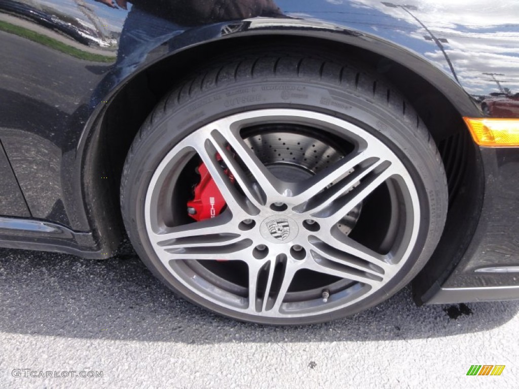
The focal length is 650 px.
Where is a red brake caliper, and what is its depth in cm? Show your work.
Pixel: (208, 194)
Endpoints: (198, 221), (219, 154)
Apparent size = sqrt((219 - 198)^2 + (221 - 154)^2) = 70 px
Physical size: about 15.0 cm
Depth = focal length * physical size / apparent size = 650 * 15.0 / 70 = 139.3 cm
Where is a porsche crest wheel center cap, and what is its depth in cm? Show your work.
Pixel: (279, 229)
Endpoints: (259, 228), (298, 230)
Apparent size = sqrt((298 - 259)^2 + (230 - 228)^2) = 39 px
Physical size: about 7.8 cm
Depth = focal length * physical size / apparent size = 650 * 7.8 / 39 = 130.0 cm
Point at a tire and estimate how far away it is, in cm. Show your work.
Pixel: (274, 219)
Endpoints: (123, 183), (445, 193)
Apparent size = sqrt((445 - 123)^2 + (193 - 183)^2) = 322 px
Physical size: about 63.6 cm
Depth = focal length * physical size / apparent size = 650 * 63.6 / 322 = 128.4 cm
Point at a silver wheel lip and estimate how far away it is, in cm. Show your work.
Pixel: (289, 212)
Endpoints: (144, 208), (418, 201)
Apparent size = sqrt((418 - 144)^2 + (208 - 201)^2) = 274 px
Physical size: about 52.0 cm
Depth = focal length * physical size / apparent size = 650 * 52.0 / 274 = 123.4 cm
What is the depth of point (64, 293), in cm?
151.4
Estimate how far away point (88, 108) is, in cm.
119.6
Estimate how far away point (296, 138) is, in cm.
132.2
